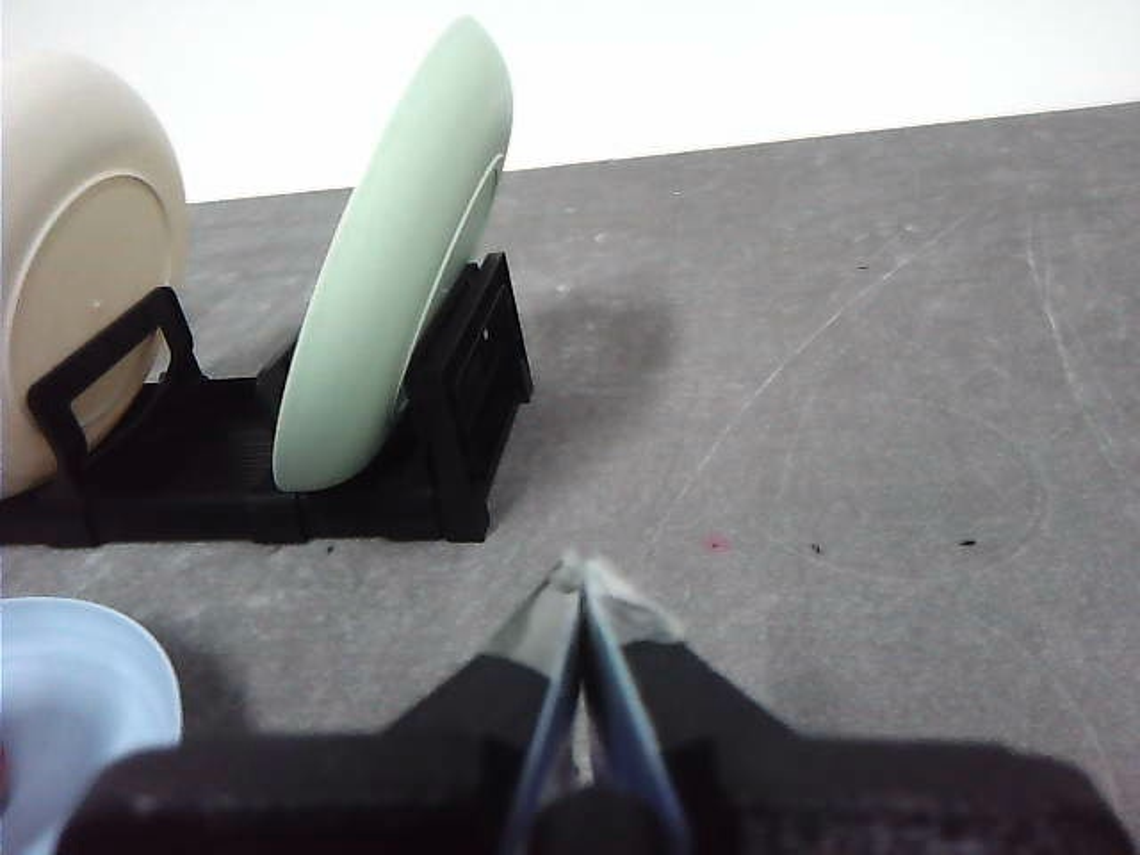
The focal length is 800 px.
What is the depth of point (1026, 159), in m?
0.59
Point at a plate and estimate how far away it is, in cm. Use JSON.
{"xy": [414, 221], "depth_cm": 24.3}
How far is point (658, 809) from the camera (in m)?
0.08
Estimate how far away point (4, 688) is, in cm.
28.5
